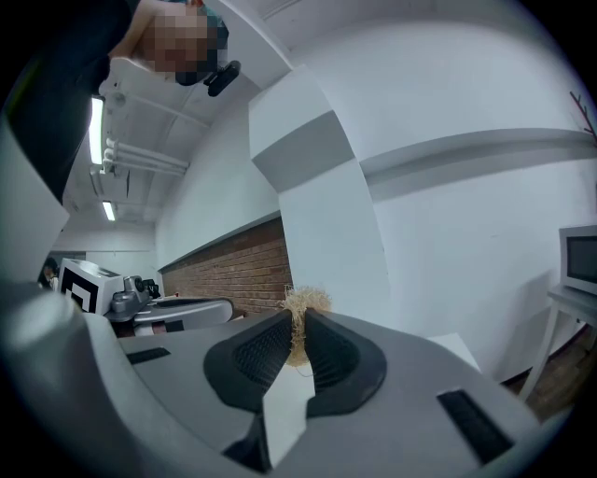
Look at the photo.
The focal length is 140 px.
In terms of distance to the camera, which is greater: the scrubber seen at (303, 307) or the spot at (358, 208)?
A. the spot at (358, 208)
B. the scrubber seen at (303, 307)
A.

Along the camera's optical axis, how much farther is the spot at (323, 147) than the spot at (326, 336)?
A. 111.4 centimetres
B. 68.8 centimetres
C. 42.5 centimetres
C.

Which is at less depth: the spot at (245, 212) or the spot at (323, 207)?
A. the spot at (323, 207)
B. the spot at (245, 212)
A.

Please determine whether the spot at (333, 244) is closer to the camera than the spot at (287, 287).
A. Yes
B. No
A.

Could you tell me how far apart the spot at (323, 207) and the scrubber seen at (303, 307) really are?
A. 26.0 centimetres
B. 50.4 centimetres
B.

